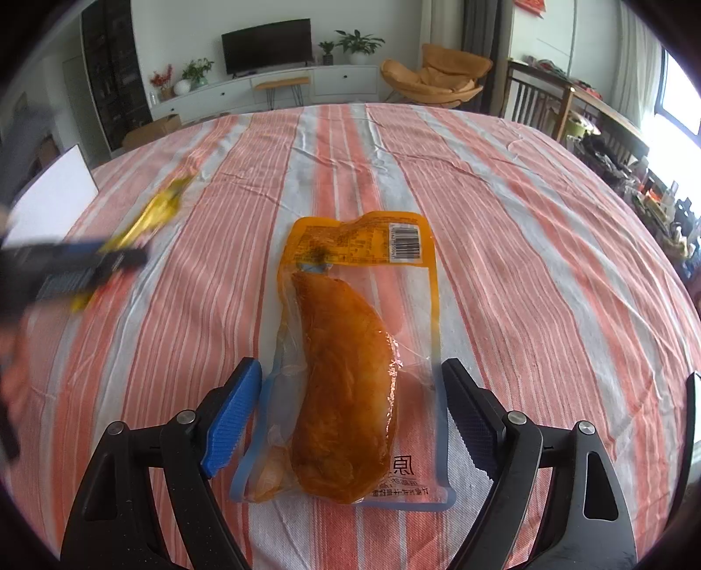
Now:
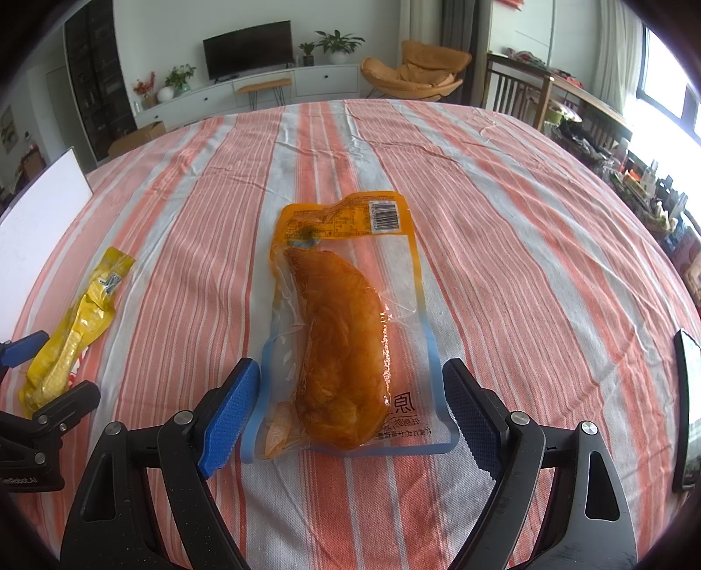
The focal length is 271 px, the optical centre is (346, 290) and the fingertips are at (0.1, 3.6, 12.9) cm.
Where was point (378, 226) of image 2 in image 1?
[397, 254]
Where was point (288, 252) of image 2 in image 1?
[297, 276]
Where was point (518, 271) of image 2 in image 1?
[549, 316]
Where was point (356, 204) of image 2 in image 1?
[375, 225]
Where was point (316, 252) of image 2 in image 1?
[326, 280]
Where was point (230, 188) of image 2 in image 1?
[241, 200]
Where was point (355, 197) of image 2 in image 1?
[374, 217]
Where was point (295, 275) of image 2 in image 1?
[301, 306]
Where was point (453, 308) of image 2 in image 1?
[482, 363]
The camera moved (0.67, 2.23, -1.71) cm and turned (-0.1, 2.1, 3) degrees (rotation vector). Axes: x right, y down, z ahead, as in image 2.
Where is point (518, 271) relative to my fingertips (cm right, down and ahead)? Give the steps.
In image 1: (549, 316)
Lens distortion: too large to triangulate
Depth: about 15.4 cm
Right of the camera: about 11.5 cm
Down from the camera: about -1.2 cm
From the fingertips = (right, down, depth) - fingertips = (11.5, -1.2, 15.4) - (0.1, 3.6, 12.9) = (11.4, -4.8, 2.5) cm
Would the fingertips close on that exact spot? no
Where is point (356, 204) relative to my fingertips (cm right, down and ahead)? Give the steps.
In image 1: (375, 225)
Lens distortion: too large to triangulate
Depth: about 17.6 cm
Right of the camera: about 0.7 cm
Down from the camera: about -5.8 cm
From the fingertips = (right, down, depth) - fingertips = (0.7, -5.8, 17.6) - (0.1, 3.6, 12.9) = (0.6, -9.4, 4.7) cm
Would the fingertips close on that exact spot? no
